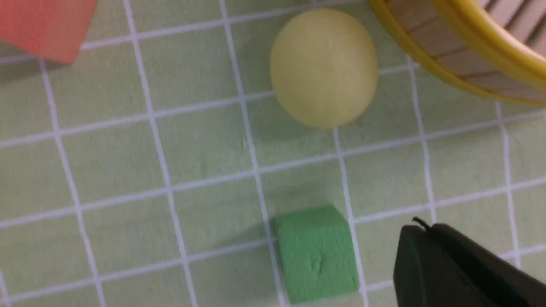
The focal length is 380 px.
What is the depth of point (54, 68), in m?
0.195
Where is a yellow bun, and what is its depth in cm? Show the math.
Location: (323, 65)
Edge pixels: (271, 75), (376, 60)
Span in pixels = sqrt((376 - 271)**2 + (75 - 60)**2) = 106 px
Actual span ~ 5.1 cm
Distance = focal length * actual span / span in pixels = 380 * 5.1 / 106 = 18.3 cm
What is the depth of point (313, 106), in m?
0.183
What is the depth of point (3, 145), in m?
0.196
